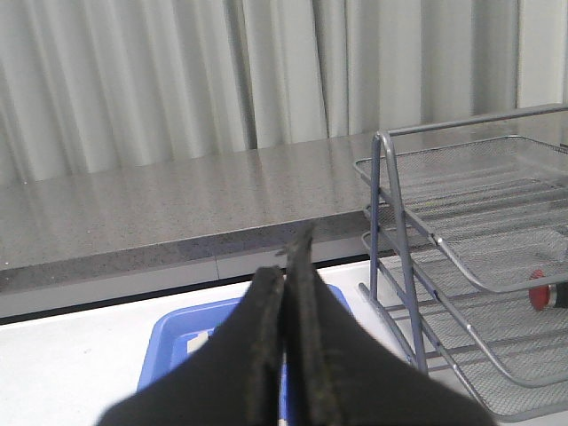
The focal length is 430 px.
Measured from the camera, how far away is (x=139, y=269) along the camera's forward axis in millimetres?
710

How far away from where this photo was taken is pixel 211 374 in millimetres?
69

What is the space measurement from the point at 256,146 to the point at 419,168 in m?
0.678

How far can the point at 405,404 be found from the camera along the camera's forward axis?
0.200 feet

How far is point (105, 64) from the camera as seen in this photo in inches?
45.06

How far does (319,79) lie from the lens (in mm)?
1223

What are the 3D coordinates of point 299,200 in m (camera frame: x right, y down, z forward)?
(0.028, 0.013, 0.814)

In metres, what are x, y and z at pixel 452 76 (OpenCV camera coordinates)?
(0.490, -0.341, 1.281)

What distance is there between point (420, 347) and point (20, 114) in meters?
1.138

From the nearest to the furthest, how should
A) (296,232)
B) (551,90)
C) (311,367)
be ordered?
(311,367)
(296,232)
(551,90)

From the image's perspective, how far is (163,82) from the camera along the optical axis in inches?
46.32

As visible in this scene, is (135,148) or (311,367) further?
(135,148)

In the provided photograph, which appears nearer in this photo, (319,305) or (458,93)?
(319,305)

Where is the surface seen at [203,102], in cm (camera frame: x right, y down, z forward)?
(-22.4, -25.1, 120.6)

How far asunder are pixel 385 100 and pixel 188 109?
1.880ft

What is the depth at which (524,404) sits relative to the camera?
41.5 centimetres

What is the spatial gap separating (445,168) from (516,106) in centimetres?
80.1

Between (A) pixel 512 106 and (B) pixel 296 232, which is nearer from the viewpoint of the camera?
(B) pixel 296 232

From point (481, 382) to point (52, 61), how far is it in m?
1.183

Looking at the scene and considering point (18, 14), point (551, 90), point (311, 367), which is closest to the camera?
point (311, 367)

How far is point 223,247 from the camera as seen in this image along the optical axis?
28.21 inches

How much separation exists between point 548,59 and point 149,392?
1.471m

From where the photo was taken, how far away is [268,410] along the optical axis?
0.073 metres
